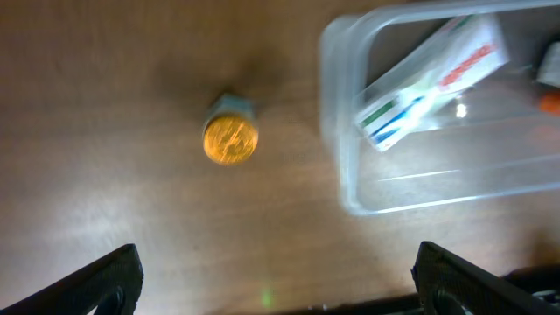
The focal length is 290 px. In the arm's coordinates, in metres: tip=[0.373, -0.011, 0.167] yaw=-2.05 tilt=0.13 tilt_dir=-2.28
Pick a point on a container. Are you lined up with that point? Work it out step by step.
Container: pixel (479, 153)
Spot straight below the gripper: (254, 102)
Error right in the picture ≈ 0.249 m
Error up in the picture ≈ -0.068 m
Picture right, in the arm's axes = (cos(yaw), sin(yaw)) = (cos(-2.05), sin(-2.05)) = (-0.461, -0.887)
Picture up, in the arm's axes = (-sin(yaw), cos(yaw)) = (0.887, -0.461)
Move = error right * picture right + error up * picture up = 0.249 * (-0.461, -0.887) + (-0.068) * (0.887, -0.461) = (-0.175, -0.190) m
New position = tip + move = (0.373, -0.011) + (-0.175, -0.190) = (0.198, -0.201) m
Distance to move = sqrt((-0.175)^2 + (-0.190)^2) = 0.258 m
Lined up (within 0.02 m)? 0.258 >= 0.02, so no
